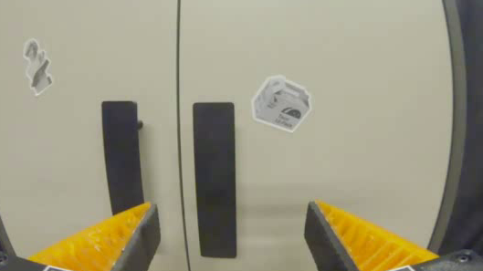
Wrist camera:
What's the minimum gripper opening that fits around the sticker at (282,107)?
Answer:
4.7 centimeters
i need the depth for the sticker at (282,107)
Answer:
24.1 centimeters
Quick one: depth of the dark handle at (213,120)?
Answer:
21.9 centimeters
